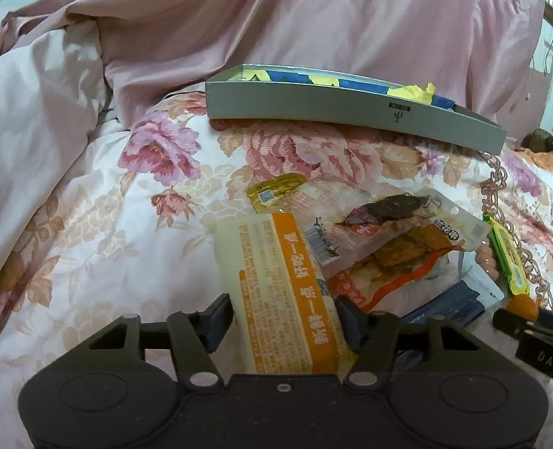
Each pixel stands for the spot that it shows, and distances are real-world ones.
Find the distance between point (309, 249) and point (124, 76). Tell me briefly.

approx 363 millimeters

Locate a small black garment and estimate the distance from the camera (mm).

I don't see the small black garment anywhere in the frame.

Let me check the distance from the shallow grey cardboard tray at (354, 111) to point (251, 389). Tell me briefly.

approx 242 millimeters

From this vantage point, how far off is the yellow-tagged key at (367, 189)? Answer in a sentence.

There isn't a yellow-tagged key in this view.

